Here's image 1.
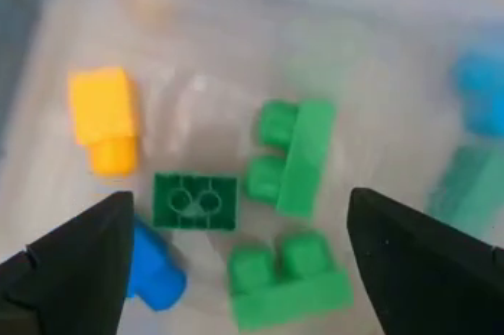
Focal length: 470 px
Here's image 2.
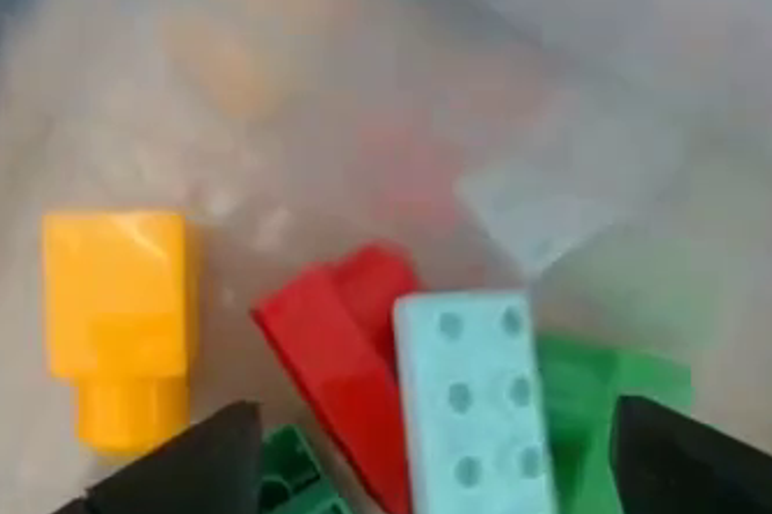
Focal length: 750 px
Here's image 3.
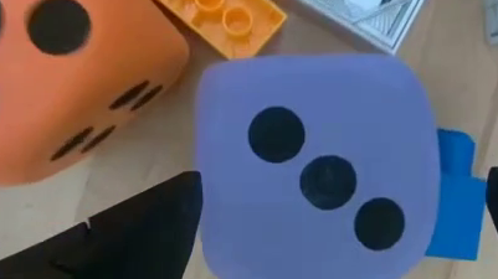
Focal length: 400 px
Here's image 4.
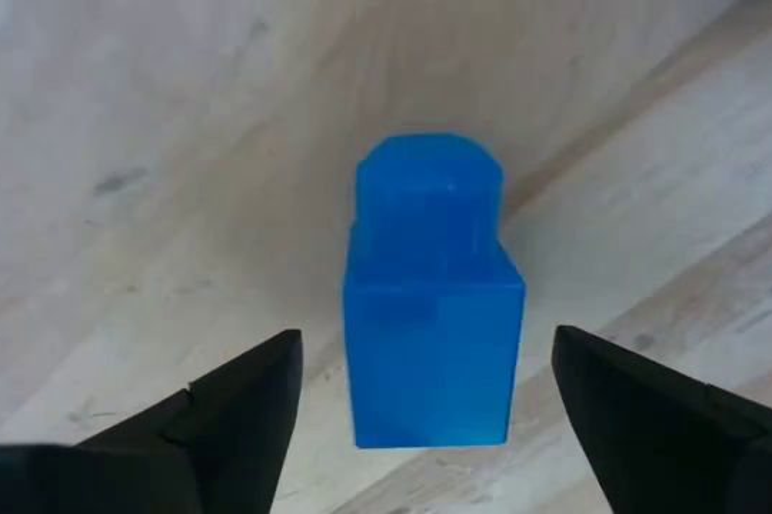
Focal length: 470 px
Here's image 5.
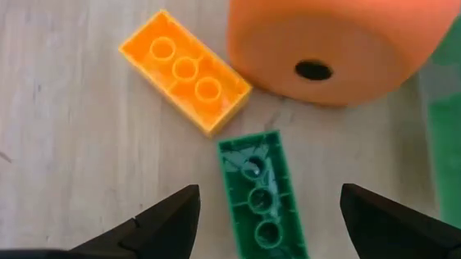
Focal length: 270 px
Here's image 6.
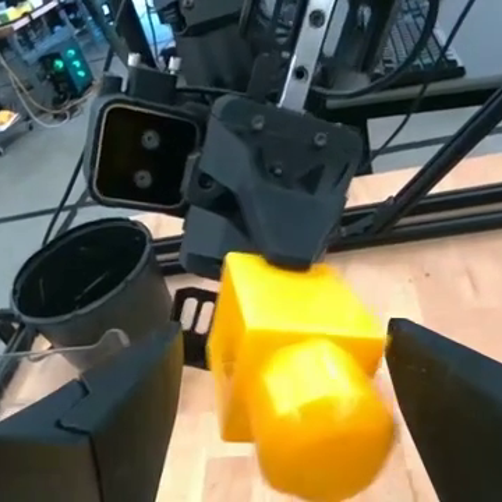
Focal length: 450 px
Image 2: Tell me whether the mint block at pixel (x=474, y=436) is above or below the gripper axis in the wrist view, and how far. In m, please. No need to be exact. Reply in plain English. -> 0.03 m down.
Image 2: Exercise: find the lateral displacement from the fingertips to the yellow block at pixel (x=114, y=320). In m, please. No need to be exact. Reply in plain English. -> Close to 0.07 m left.
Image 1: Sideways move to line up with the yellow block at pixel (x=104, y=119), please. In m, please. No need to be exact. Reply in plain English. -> Just about 0.06 m left.
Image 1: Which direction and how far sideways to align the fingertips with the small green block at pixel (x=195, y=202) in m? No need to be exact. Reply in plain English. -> Approximately 0.01 m left.
